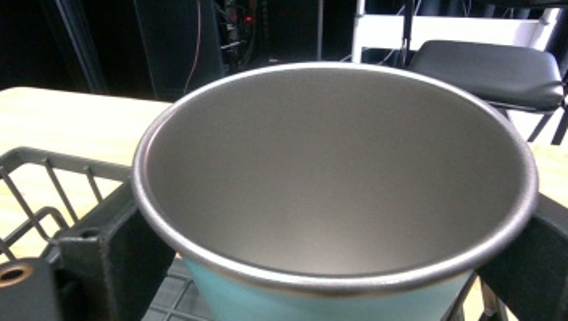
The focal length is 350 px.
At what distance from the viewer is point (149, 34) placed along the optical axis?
4.572 feet

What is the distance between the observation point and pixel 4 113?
44.6cm

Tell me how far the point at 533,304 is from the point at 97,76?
1594 mm

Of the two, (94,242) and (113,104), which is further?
(113,104)

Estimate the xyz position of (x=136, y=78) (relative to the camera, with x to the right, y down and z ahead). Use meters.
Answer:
(-0.623, -0.347, 1.481)

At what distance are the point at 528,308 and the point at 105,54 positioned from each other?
5.367ft

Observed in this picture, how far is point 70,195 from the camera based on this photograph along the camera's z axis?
309 mm

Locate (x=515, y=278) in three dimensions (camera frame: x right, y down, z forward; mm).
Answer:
(50, 25, 74)

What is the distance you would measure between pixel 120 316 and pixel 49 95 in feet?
1.740

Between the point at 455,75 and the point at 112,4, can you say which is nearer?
the point at 455,75

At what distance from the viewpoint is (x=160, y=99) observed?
1.546 meters

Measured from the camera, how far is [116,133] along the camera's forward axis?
396 millimetres

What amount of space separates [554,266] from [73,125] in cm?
46.8

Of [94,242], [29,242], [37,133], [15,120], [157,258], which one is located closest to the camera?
[94,242]

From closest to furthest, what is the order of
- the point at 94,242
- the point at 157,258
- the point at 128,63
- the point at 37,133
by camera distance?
1. the point at 94,242
2. the point at 157,258
3. the point at 37,133
4. the point at 128,63

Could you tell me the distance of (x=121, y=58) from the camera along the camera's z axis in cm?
143.8

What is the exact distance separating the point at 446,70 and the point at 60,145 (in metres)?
0.891

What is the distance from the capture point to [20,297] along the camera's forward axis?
53mm

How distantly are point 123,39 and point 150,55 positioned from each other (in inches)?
4.51

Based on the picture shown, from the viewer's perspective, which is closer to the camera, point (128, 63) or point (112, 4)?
point (112, 4)

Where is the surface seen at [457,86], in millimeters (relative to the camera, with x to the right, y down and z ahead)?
(427, -182, 867)

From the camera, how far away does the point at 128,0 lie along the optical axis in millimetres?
1311

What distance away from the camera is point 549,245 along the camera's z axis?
0.066 metres
